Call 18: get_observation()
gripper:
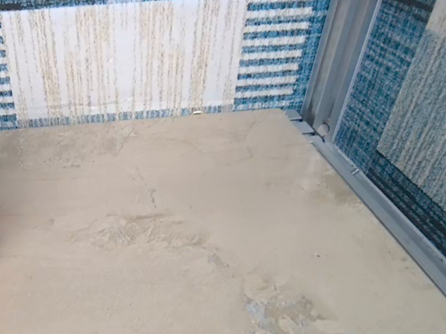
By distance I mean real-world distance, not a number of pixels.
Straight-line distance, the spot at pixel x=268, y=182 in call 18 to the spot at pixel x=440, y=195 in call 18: 142 millimetres.
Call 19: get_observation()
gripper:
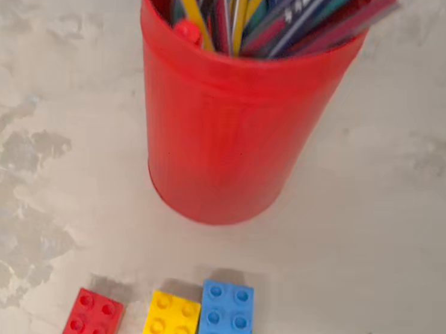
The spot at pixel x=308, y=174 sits 350 millimetres from the camera.
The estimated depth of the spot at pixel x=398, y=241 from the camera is 333 millimetres.
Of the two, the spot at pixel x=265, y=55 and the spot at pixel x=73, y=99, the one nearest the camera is the spot at pixel x=265, y=55.
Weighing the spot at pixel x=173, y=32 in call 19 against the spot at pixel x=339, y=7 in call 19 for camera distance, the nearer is the spot at pixel x=173, y=32 in call 19.
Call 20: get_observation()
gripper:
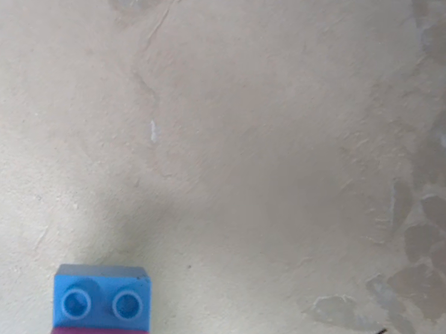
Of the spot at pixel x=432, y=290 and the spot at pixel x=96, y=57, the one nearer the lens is the spot at pixel x=96, y=57.
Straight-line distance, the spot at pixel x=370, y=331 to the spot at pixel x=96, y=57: 176 millimetres.
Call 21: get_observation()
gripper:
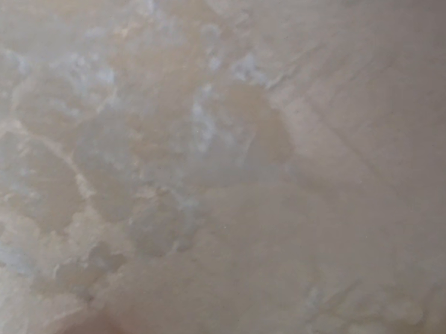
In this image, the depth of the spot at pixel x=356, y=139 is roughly 117 millimetres.
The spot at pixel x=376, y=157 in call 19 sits 365 millimetres from the camera.
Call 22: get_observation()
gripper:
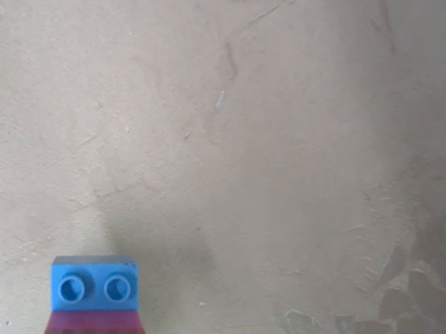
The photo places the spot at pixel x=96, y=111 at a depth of 197 millimetres.
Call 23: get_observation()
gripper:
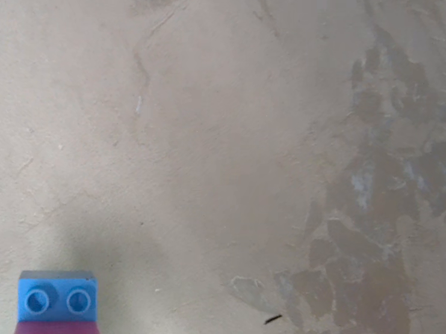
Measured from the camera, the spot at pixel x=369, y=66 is 289 millimetres away.
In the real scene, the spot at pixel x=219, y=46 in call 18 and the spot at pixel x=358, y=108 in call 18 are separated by 161 millimetres, point to point.
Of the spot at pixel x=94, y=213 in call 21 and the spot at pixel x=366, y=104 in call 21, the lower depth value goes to the spot at pixel x=94, y=213 in call 21.
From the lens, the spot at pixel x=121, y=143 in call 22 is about 200 millimetres away.
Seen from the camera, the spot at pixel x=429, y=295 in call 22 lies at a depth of 246 millimetres.
